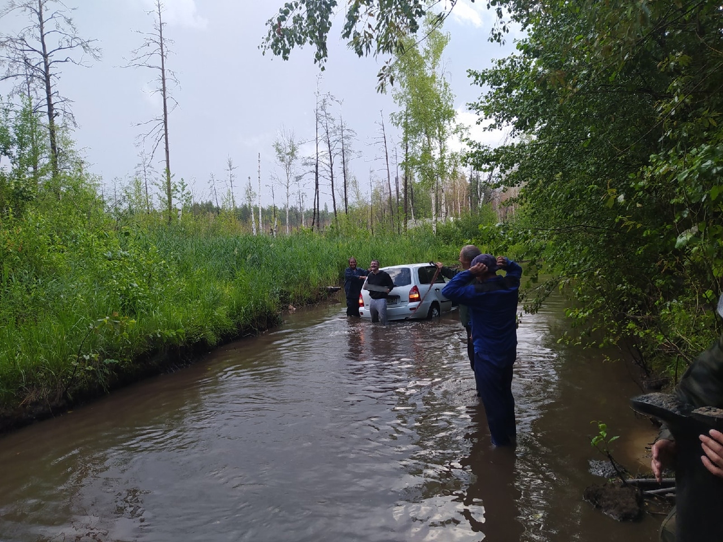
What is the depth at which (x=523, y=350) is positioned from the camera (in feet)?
30.5

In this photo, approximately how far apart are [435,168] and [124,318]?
1031 inches

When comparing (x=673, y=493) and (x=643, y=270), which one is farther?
(x=643, y=270)

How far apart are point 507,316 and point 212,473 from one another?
335 centimetres

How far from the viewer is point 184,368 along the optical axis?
30.5 ft

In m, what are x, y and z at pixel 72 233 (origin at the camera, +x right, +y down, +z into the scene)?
(-6.27, -0.81, 10.55)

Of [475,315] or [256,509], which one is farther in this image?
[475,315]

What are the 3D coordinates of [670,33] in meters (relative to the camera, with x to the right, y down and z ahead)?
(3.16, -2.42, 4.97)

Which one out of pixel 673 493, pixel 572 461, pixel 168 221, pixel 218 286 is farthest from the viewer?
pixel 168 221

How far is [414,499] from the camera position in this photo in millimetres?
4148

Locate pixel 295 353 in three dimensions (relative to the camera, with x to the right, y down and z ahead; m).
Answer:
(-1.39, 1.72, 10.20)

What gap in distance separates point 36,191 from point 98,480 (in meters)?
11.7

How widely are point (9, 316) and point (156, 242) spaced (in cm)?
643

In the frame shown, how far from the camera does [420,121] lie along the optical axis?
103 feet

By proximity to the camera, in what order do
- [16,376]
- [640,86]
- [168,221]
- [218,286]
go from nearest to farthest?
[640,86] < [16,376] < [218,286] < [168,221]

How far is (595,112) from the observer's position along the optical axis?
5.73m

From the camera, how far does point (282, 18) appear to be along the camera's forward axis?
17.2 feet

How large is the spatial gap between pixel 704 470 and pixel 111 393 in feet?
26.7

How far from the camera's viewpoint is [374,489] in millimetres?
4352

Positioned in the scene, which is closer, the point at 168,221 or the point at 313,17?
the point at 313,17

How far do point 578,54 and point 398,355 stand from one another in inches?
235

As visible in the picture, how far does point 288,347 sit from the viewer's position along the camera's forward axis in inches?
425

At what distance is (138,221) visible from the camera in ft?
56.7
